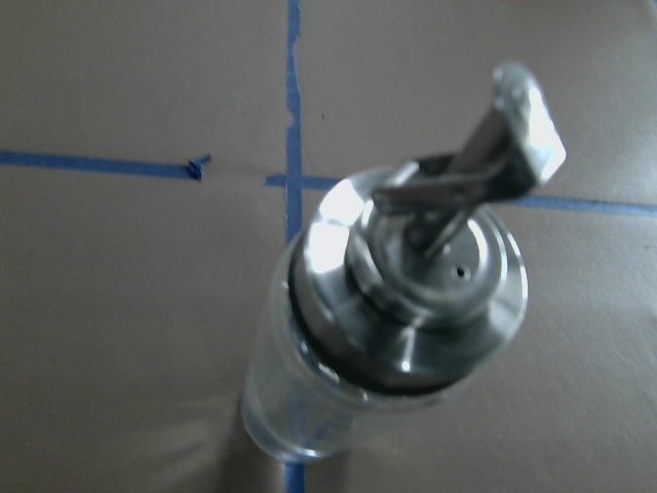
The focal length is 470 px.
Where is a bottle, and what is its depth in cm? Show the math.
Location: (397, 292)
Endpoints: (339, 184), (474, 371)
Apparent span = sqrt((474 - 339)^2 + (371 - 184)^2) = 231 px
Physical span ≈ 5.3 cm
Distance = focal length * physical span / apparent span = 470 * 5.3 / 231 = 10.8 cm
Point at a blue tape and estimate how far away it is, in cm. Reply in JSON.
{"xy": [10, 158], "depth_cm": 27.0}
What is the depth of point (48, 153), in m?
0.276
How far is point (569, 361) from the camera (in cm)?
29.1
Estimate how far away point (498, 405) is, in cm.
26.8
